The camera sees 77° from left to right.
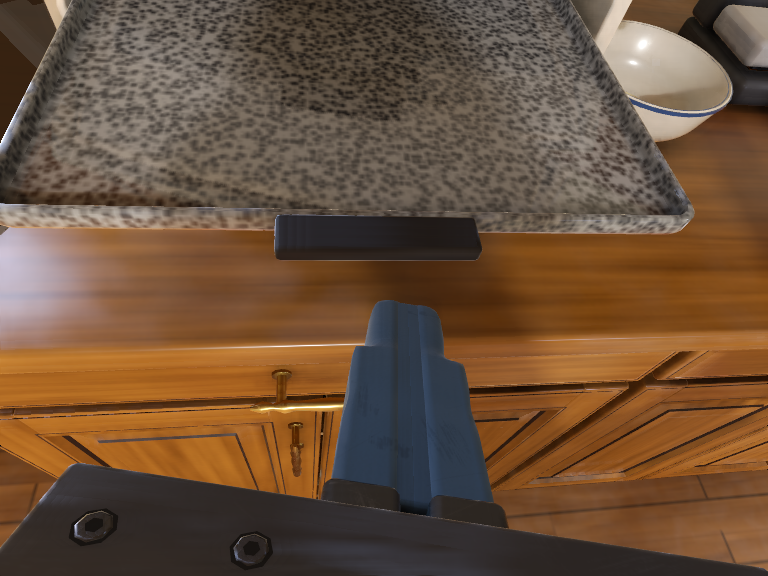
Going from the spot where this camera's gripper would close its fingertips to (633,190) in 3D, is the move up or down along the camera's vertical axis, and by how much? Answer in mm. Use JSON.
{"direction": "up", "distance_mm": 64}

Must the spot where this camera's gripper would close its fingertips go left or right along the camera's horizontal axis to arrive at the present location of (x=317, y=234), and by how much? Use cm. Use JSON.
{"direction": "left", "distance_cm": 3.0}

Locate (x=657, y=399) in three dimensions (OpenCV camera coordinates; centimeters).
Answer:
(32.3, 13.2, 57.3)

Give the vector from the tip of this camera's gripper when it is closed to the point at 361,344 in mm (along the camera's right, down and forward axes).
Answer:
(-19, 20, 166)

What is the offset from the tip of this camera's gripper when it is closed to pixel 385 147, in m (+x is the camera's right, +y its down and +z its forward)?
(-0.004, -0.083, 0.075)

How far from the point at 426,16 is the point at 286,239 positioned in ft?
0.663

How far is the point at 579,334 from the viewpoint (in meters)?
0.344

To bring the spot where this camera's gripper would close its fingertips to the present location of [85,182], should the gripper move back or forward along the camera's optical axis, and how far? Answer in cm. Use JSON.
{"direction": "forward", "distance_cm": 4.0}

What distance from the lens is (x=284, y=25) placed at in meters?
0.274

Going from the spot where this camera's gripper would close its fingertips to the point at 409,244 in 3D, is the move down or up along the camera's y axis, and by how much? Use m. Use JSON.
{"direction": "up", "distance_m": 0.034}

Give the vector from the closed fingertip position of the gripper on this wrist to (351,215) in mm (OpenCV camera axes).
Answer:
(-17, -45, 38)

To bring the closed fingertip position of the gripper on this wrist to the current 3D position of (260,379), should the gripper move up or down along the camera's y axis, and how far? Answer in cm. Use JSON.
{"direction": "down", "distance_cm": 6.1}

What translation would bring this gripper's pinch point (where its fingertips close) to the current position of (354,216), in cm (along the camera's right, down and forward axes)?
(-1.6, -4.5, 3.7)

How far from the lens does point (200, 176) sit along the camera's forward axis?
7.97 inches

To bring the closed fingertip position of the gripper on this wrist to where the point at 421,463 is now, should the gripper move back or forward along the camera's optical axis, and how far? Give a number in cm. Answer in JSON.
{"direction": "back", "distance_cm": 6.6}

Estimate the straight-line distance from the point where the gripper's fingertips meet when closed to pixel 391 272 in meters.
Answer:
0.202

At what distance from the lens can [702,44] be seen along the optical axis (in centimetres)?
56.6

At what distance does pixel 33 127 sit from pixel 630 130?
0.281 m

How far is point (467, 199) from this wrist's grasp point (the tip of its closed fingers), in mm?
90

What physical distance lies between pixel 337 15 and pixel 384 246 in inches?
7.12
